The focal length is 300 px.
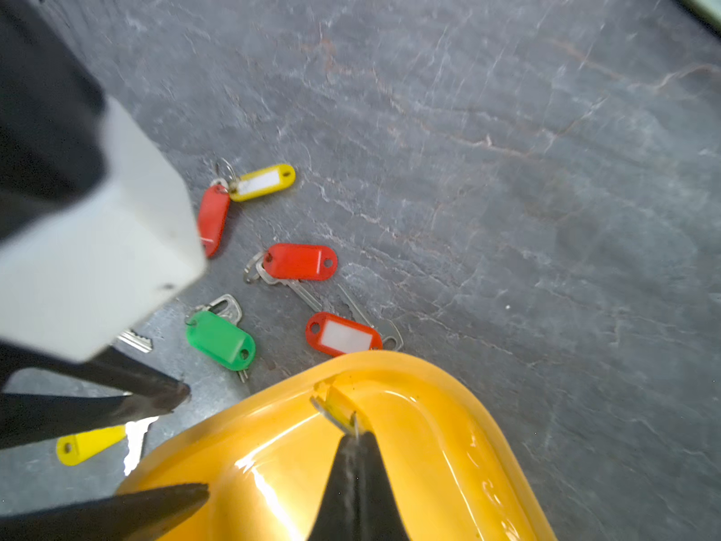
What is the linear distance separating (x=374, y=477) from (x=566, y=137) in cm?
22.9

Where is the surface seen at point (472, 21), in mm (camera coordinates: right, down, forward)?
(87, -181, 237)

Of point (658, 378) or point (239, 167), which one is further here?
point (239, 167)

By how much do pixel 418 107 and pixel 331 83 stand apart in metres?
0.071

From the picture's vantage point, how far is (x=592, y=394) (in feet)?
0.547

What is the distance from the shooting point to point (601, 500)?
15.5 centimetres

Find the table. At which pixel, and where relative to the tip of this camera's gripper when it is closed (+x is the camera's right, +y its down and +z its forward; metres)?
[542,187], offset (0.119, -0.100, 0.103)

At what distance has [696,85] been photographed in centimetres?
20.5

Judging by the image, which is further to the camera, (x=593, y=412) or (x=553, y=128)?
(x=553, y=128)

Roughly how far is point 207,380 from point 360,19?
280 millimetres

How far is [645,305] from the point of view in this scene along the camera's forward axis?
0.575 ft

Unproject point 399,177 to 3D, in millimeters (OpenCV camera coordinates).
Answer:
(26, -60, 210)

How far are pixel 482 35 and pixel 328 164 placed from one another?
0.153 meters

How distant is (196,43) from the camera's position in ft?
0.855

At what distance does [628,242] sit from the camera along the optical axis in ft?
0.605

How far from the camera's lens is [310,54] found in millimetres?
244

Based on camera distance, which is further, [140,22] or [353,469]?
[140,22]

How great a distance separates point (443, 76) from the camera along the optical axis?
22.6 cm
